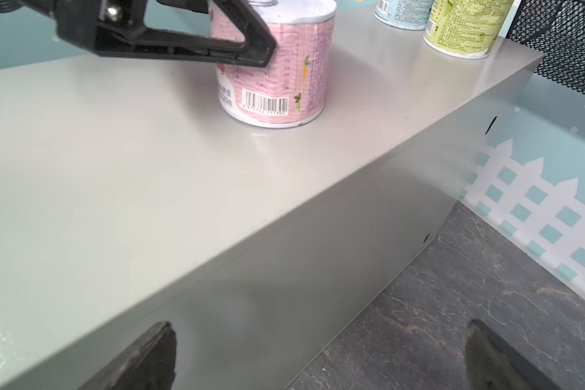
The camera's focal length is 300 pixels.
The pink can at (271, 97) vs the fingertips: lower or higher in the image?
higher
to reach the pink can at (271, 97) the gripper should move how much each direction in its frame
2.6 cm to the left / 4.7 cm up / 11.4 cm forward
